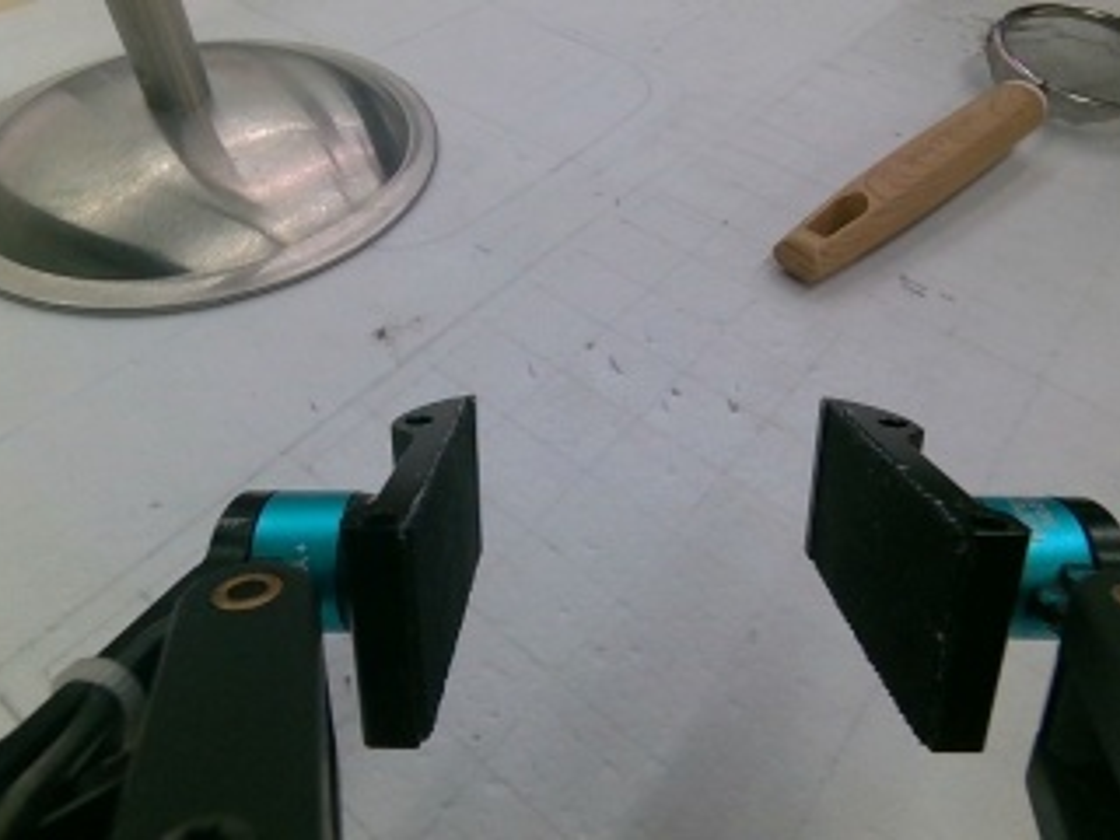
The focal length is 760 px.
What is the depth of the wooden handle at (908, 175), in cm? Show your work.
Actual size ≈ 2.0 cm
Edge pixels: (894, 155), (932, 209)
Size in pixels = √((932 − 894)² + (209 − 155)²) = 66 px
Depth = focal length × actual size / size in pixels = 760 × 2.0 / 66 = 23.0 cm
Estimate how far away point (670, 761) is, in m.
0.132
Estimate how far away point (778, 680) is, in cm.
14.1
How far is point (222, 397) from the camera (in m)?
0.178
